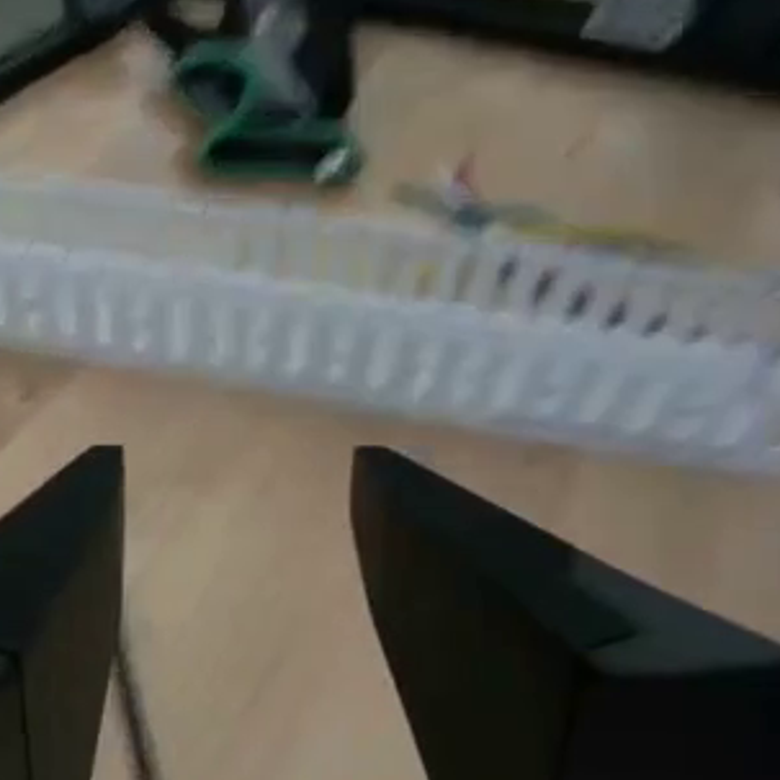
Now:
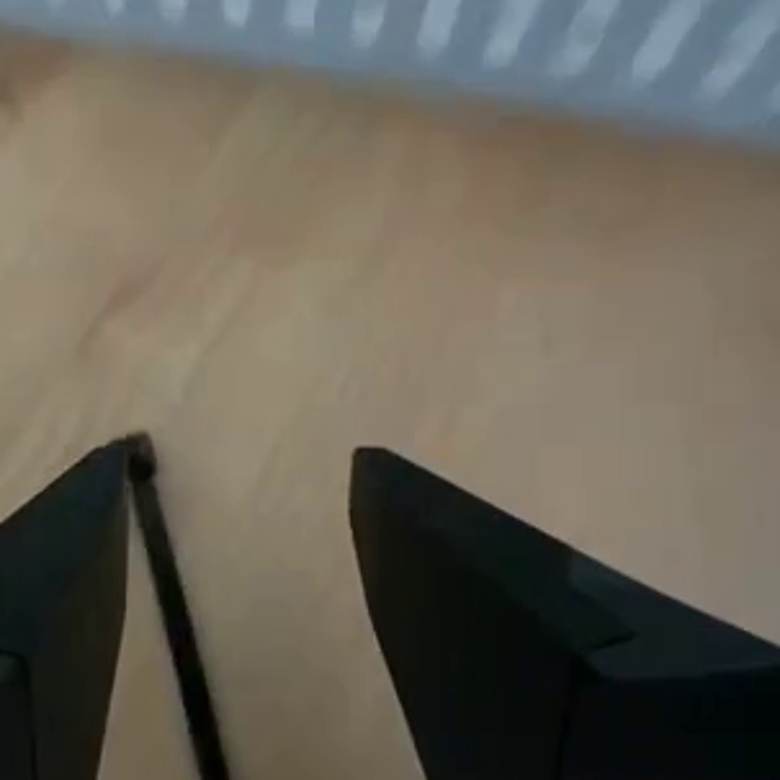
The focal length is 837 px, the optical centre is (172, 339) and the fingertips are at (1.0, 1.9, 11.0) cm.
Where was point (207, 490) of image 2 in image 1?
[155, 628]
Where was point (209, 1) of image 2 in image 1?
[163, 341]
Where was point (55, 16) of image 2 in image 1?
[67, 347]
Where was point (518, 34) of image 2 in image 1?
[344, 365]
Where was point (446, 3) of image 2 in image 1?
[301, 347]
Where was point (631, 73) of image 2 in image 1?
[413, 389]
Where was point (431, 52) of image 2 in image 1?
[295, 374]
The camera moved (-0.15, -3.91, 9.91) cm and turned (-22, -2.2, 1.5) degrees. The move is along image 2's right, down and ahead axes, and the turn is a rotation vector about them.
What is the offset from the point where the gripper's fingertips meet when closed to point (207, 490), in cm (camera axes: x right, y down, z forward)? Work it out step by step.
Match in image 1: (155, 628)
Lens distortion: small
Without the rotation = (155, 628) rotated by (22, 2.2, -1.5) degrees = (191, 296)
Shift in y = 296 - 490 = -194 px
Pixels from centre = 296 - 339 = -43 px
Depth = (focal length * move down - pixels from centre * move ahead) / shift = (837 * (-3.91) - (-43) * 9.91) / (-194) = (-3272.67 - (-426.13)) / (-194) = -2846.54 / (-194) = 14.7 cm
Right of the camera = (x - centre x) * depth / focal length = (207 - 172) * 14.7 / 837 = 0.6 cm
Down from the camera = (y - centre y) * depth / focal length = (490 - 339) * 14.7 / 837 = 2.7 cm
Offset = (right, down, depth) - fingertips = (0.6, 2.7, 14.7) - (1.0, 1.9, 11.0) = (-0.4, 0.8, 3.7) cm
Is that point where the fingertips would close? no
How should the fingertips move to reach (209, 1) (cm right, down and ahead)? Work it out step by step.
Match in image 1: (163, 341)
Lens distortion: small
Without the rotation = (163, 341) rotated by (22, 2.2, -1.5) degrees = (192, 3)
Shift in x = 192 - 209 = -17 px
Pixels from centre = 192 - 172 = 20 px
Depth = (focal length * move right - pixels from centre * move ahead) / shift = (837 * (-0.15) - 20 * 9.91) / (-17) = (-125.55 - 198.2) / (-17) = -323.75 / (-17) = 19.0 cm
Right of the camera = (x - centre x) * depth / focal length = (209 - 172) * 19.0 / 837 = 0.8 cm
Down from the camera = (y - centre y) * depth / focal length = (1 - 339) * 19.0 / 837 = -7.7 cm
Offset = (right, down, depth) - fingertips = (0.8, -7.7, 19.0) - (1.0, 1.9, 11.0) = (-0.2, -9.6, 8.0) cm
Is that point where the fingertips would close? no
